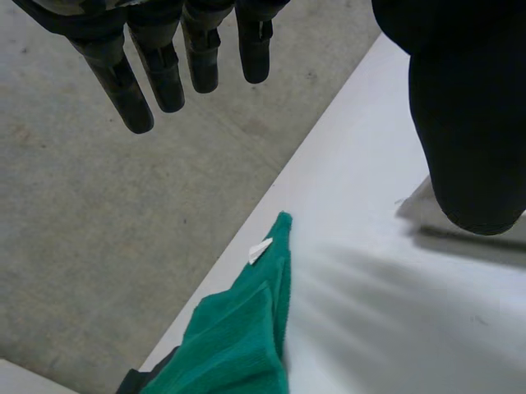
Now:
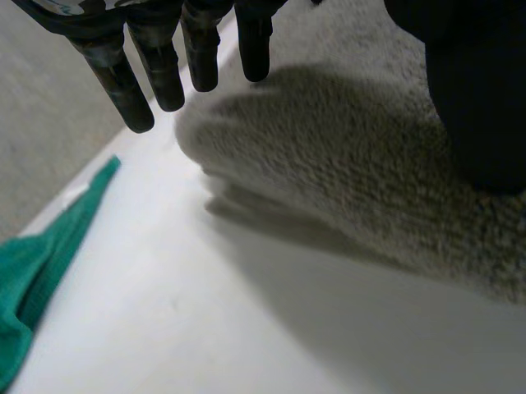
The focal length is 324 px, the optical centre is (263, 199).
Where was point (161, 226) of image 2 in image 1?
[399, 256]
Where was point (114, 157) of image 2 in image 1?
[284, 213]
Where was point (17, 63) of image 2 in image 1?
[187, 150]
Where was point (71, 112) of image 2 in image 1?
[226, 183]
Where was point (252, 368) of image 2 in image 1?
out of view
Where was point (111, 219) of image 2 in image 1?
[317, 263]
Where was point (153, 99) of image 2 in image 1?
[289, 161]
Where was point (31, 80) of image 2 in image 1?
[196, 162]
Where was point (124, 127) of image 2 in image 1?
[267, 190]
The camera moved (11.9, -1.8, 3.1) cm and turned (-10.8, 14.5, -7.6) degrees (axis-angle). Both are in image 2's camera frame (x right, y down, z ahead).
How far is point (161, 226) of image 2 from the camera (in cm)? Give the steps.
Match in image 1: (399, 256)
Lens distortion: small
Corrected for the turn = (399, 256) rotated by (10.8, -14.5, 7.6) degrees = (305, 203)
Disparity in x = 305 - 161 = 144 px
Pixels from centre = 305 - 263 = 42 px
Depth = (focal length * move right - pixels from centre * move ahead) / disparity = (324 * 11.9 - 42 * 3.1) / 144 = (3855.6 - 130.2) / 144 = 3725.4 / 144 = 25.9 cm
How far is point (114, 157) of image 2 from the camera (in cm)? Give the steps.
Match in image 1: (284, 213)
Lens distortion: small
Corrected for the turn = (284, 213) rotated by (10.8, -14.5, 7.6) degrees = (203, 148)
Disparity in x = 203 - 114 = 89 px
Pixels from centre = 203 - 263 = -60 px
Depth = (focal length * move right - pixels from centre * move ahead) / disparity = (324 * 11.9 - (-60) * 3.1) / 89 = (3855.6 - (-186)) / 89 = 4041.6 / 89 = 45.4 cm
